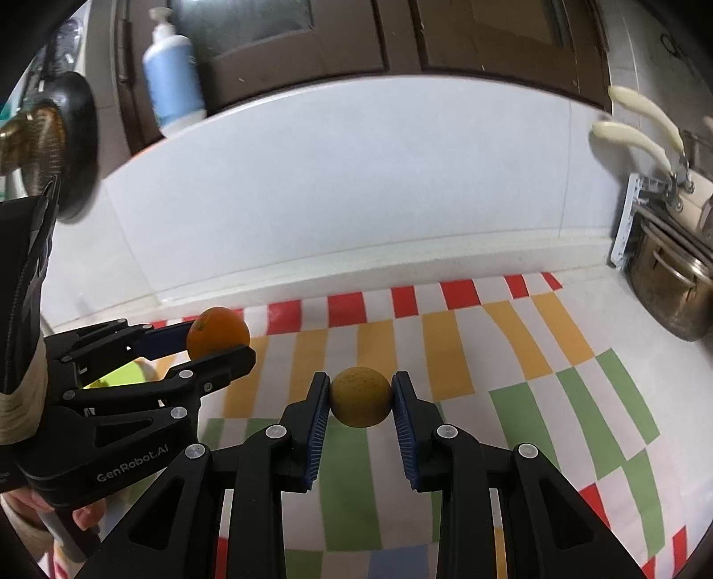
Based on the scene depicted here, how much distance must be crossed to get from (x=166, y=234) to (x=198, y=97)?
0.559ft

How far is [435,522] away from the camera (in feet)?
0.454

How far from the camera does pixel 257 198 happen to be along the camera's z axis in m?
0.261

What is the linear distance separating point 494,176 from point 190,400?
13.18 inches

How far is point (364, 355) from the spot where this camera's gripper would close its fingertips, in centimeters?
13.9

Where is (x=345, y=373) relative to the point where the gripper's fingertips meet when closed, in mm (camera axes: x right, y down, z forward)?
(-8, -8, -12)

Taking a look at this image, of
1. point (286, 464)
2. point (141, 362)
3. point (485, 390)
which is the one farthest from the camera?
point (141, 362)

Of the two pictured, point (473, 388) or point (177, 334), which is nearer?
point (177, 334)

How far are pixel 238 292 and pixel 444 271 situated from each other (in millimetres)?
252

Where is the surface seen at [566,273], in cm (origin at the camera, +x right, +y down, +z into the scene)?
(29.3, -4.7, 30.9)

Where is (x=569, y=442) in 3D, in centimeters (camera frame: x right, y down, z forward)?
(17.0, 11.1, 15.5)

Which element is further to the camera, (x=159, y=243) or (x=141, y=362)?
(x=141, y=362)

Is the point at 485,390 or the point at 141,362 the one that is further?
the point at 141,362

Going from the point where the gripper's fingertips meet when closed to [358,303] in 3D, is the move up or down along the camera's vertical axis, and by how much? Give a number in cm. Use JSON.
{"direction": "up", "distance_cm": 4.1}

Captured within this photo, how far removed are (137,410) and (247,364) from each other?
0.233 feet

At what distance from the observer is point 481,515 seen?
43 millimetres

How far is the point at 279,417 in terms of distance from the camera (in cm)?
22.3

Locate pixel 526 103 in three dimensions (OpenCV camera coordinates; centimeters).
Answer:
(18.4, -22.4, 19.9)

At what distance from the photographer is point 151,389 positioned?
0.277 ft

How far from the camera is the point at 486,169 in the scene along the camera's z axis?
0.254 metres

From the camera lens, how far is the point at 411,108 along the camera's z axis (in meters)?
0.213

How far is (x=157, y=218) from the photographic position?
255 mm

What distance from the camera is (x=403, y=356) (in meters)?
0.260

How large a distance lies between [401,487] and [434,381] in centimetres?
9.9

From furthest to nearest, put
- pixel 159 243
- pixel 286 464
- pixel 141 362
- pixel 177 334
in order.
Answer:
pixel 141 362 → pixel 159 243 → pixel 177 334 → pixel 286 464

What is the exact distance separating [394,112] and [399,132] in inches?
0.88

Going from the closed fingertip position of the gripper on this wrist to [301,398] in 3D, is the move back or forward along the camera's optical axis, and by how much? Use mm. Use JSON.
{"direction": "forward", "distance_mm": 109}
